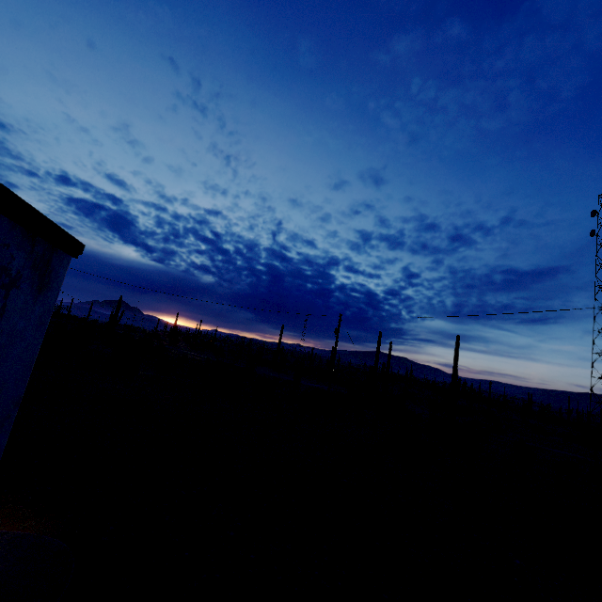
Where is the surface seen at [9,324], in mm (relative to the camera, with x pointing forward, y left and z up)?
(3900, 3772, -311)

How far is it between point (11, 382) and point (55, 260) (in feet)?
5.96

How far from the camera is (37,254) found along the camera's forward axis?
4098mm

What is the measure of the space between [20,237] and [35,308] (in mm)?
1141

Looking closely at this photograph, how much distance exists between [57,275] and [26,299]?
0.69 m

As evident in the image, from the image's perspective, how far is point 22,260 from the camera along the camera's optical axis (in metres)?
3.84

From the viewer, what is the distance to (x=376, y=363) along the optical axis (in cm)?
3550

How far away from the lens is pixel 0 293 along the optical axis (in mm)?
3617

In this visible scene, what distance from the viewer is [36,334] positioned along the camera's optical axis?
14.7 feet

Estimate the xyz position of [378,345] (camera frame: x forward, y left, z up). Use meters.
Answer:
(35.97, -9.27, -5.34)

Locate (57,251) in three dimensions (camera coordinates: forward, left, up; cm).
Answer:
(454, 366, 74)

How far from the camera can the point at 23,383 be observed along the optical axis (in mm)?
4473

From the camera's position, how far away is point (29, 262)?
3.99 m

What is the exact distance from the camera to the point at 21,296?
398 centimetres

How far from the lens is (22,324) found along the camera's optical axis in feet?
13.5
